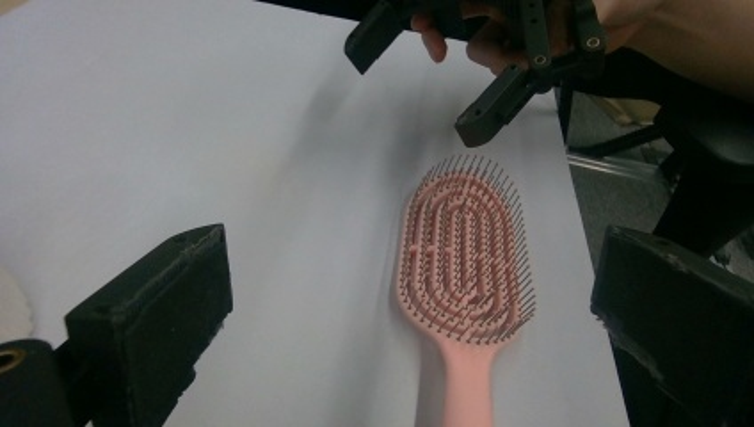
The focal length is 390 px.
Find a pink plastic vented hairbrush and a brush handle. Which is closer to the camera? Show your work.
Pink plastic vented hairbrush: at (465, 281), depth ≈ 20.8 cm
Brush handle: at (466, 360), depth ≈ 17.4 cm
Compare the depths: 17.4 < 20.8
Closer: brush handle
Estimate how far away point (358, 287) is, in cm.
21.5
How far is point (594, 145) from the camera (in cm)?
125.1
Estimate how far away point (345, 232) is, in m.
0.237
